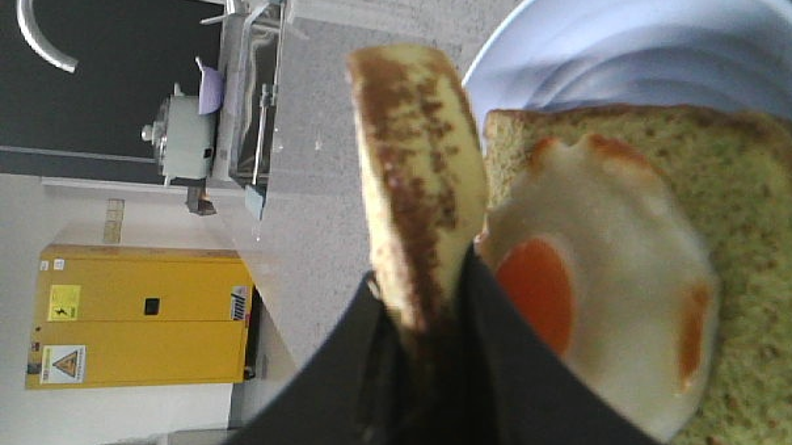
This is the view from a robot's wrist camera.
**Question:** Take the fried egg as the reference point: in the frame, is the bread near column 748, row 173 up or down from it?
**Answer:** up

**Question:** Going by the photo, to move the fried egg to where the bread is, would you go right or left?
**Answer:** right

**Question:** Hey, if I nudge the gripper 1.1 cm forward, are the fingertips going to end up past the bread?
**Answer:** No.

